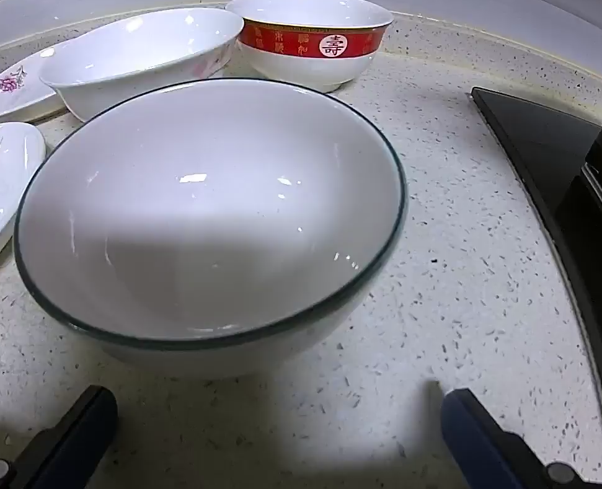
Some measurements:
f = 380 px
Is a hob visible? Yes.
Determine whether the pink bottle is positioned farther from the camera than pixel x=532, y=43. I'd need a view that shows the pink bottle, and this one doesn't.
